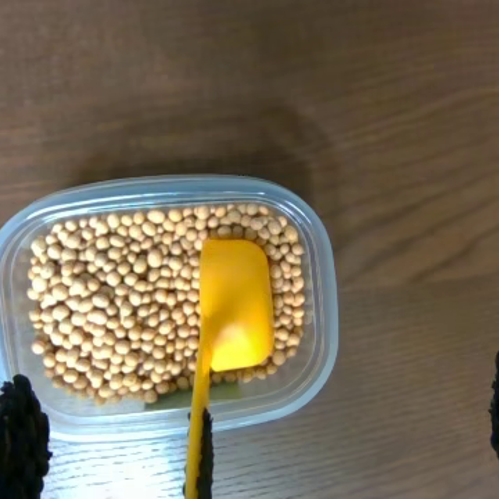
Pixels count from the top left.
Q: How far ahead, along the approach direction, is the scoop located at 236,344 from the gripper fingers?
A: 9.9 cm.
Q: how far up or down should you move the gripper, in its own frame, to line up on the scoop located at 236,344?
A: Down: 5.6 cm.
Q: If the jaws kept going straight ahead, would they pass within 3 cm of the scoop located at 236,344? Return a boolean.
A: False
